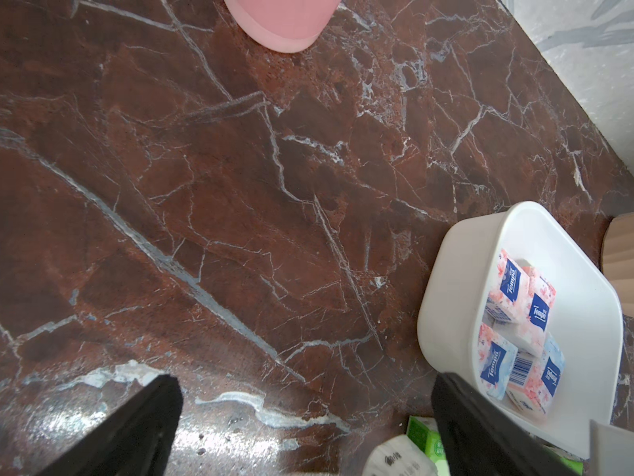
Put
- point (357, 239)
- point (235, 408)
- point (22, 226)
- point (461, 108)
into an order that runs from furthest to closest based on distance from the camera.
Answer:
point (461, 108), point (357, 239), point (235, 408), point (22, 226)

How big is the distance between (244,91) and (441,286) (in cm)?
21.6

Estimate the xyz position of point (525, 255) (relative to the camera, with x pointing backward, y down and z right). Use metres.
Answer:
(-0.304, 0.018, 0.229)

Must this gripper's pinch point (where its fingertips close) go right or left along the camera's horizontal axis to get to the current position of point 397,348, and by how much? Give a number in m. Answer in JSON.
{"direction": "right", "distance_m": 0.076}

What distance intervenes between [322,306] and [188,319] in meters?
0.097

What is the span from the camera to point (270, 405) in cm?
19.0

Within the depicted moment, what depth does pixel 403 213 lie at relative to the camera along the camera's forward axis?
0.253m

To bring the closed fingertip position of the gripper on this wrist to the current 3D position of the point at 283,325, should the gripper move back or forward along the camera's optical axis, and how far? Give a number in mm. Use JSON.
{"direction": "forward", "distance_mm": 100}

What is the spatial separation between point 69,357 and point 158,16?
196 millimetres

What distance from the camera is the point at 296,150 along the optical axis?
8.04 inches

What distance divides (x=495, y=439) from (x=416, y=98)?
0.879ft

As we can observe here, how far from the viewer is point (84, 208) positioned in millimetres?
144

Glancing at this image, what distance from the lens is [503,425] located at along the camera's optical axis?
0.070 metres

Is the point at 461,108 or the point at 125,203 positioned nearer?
the point at 125,203

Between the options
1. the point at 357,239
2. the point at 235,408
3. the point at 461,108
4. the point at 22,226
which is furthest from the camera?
the point at 461,108

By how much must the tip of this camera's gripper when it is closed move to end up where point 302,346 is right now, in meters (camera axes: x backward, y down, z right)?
(-0.107, 0.027, -0.007)

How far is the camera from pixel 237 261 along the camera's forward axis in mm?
182

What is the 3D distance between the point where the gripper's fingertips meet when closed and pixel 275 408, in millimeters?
120

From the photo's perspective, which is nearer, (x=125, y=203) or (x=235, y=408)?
(x=125, y=203)

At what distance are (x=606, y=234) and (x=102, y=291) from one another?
651mm

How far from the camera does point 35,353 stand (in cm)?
13.3

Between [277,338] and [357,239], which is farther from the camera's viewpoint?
[357,239]

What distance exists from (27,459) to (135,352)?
0.209ft

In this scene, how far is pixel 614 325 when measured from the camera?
1.015 ft

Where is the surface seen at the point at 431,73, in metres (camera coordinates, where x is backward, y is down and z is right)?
(-0.275, -0.156, 0.116)

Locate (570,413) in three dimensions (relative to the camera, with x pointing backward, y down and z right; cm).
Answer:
(-30.0, 17.8, 27.3)

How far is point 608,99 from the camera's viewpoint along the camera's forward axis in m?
0.442
